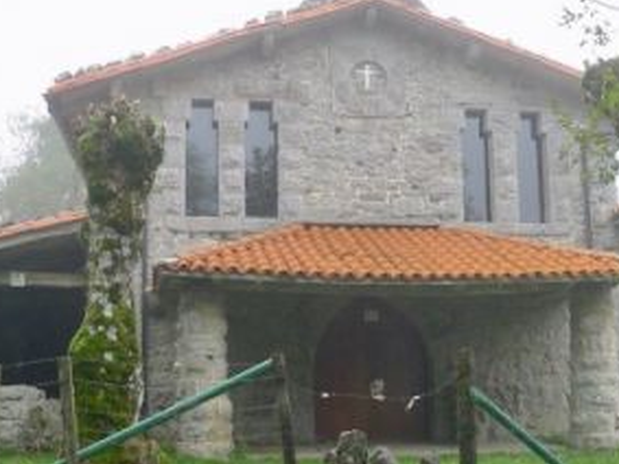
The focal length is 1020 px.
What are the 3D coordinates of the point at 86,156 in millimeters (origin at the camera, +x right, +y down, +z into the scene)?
(-2628, -887, 12148)

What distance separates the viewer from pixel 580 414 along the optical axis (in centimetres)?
1519

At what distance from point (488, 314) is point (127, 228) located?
7.37 meters

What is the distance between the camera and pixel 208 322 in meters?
14.4

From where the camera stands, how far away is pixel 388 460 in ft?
25.5

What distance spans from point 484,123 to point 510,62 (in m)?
1.21

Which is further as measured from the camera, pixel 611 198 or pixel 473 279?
pixel 611 198

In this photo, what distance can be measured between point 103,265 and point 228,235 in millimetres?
5532

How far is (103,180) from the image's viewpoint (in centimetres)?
1203

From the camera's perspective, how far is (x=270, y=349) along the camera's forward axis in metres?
16.5

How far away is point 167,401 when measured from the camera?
1580 cm

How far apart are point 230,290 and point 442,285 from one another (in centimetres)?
312

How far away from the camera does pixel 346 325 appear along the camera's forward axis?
1738 centimetres

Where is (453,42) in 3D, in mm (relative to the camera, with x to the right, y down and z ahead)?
(2598, -3396, 18402)

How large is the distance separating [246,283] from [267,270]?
0.39 m

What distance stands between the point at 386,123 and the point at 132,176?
272 inches

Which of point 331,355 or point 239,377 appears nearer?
point 239,377

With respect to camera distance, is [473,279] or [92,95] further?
[92,95]

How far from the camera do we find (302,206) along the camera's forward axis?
57.4ft

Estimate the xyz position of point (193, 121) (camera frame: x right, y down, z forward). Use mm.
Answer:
(-1988, -1895, 17675)

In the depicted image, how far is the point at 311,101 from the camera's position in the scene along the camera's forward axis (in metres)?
17.8

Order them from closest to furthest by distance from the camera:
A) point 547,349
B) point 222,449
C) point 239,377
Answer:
1. point 239,377
2. point 222,449
3. point 547,349

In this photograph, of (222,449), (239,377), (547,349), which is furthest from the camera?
(547,349)
